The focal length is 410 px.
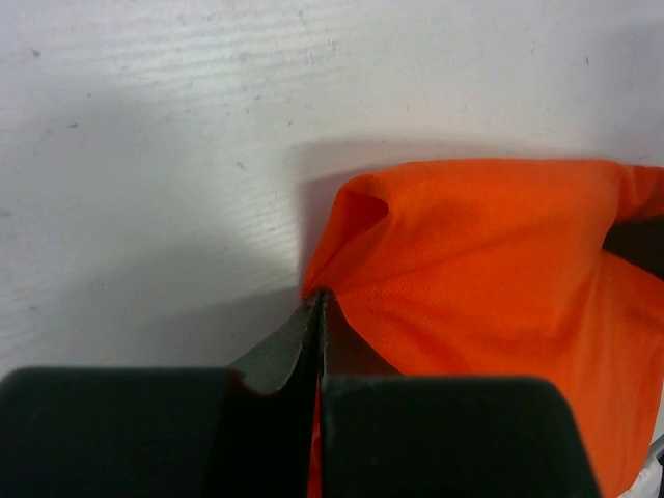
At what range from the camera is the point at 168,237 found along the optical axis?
120mm

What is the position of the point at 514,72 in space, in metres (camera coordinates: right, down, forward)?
(0.072, -0.074, 0.166)

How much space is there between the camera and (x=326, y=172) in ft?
0.45

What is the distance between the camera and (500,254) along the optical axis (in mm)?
174

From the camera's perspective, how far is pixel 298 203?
136mm

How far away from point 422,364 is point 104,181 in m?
0.13

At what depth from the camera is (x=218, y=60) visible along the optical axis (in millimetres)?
114

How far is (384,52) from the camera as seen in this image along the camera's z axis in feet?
0.45

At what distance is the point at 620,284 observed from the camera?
23.0 centimetres

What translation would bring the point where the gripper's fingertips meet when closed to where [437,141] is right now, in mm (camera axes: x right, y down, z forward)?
(46, -67, 8)

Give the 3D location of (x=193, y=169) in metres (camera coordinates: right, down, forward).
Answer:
(-0.043, -0.024, 0.118)

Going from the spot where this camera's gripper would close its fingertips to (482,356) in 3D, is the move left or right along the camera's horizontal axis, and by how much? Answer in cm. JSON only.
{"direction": "right", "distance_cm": 7.2}

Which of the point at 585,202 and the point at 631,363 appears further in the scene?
the point at 631,363

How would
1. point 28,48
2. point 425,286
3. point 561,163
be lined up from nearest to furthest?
point 28,48 < point 425,286 < point 561,163

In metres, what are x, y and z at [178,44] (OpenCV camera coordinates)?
(-0.043, -0.056, 0.108)

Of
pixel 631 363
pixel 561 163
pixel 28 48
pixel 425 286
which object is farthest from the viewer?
pixel 631 363

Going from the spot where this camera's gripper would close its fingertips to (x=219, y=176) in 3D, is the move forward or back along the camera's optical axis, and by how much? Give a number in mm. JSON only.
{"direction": "back", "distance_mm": 26}

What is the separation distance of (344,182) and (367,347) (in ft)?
0.22

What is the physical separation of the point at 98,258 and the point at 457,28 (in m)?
0.14

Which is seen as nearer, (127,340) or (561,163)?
(127,340)

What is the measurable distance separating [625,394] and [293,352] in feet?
0.88

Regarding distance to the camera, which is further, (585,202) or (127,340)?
(585,202)

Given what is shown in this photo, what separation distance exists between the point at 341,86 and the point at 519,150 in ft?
0.30

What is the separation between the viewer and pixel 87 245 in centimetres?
11.0

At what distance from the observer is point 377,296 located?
152mm

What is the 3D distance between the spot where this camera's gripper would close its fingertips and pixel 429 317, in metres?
0.05

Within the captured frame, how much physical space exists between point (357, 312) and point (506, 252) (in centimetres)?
7.5
